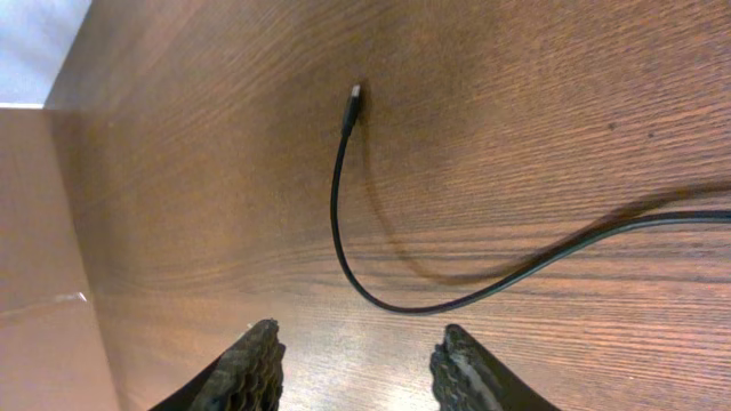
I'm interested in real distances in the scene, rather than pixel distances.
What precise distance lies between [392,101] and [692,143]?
0.467ft

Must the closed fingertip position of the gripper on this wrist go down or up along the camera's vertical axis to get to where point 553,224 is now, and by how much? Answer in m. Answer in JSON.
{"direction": "up", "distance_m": 0.025}

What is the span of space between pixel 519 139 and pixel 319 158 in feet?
0.466

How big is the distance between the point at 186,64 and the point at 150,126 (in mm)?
125

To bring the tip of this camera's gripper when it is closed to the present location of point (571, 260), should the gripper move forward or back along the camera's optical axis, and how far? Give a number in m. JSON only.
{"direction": "forward", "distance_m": 0.079}

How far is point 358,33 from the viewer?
9.16 inches

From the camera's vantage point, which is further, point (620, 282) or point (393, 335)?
point (393, 335)

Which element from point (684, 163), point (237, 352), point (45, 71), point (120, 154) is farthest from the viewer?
point (45, 71)

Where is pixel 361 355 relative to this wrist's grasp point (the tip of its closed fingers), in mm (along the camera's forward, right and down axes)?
(182, 0, 78)

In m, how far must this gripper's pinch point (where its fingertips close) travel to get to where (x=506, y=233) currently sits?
0.124

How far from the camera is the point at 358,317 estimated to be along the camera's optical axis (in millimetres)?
273

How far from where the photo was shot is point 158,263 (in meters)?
0.510

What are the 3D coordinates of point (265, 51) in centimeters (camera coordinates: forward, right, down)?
(29.3, -7.7, -12.1)

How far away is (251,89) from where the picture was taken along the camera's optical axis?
0.312 meters

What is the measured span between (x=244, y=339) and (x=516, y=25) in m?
0.176

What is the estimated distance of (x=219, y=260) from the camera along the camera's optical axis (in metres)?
0.395

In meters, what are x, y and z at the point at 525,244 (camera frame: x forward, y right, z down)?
(0.186, 0.082, 0.020)

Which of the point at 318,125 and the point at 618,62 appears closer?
the point at 618,62

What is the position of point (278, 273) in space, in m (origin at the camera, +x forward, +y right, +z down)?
(0.329, -0.075, 0.061)

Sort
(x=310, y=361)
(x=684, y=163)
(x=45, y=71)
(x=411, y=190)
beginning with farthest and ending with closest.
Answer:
(x=45, y=71)
(x=310, y=361)
(x=411, y=190)
(x=684, y=163)

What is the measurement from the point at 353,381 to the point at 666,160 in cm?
24.6

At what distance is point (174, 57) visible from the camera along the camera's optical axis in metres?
0.391

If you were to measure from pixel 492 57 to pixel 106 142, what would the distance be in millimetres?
607

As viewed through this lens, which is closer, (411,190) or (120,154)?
(411,190)

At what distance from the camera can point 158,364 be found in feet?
1.907

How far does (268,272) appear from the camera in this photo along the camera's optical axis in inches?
13.33

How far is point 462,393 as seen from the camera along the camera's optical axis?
76mm
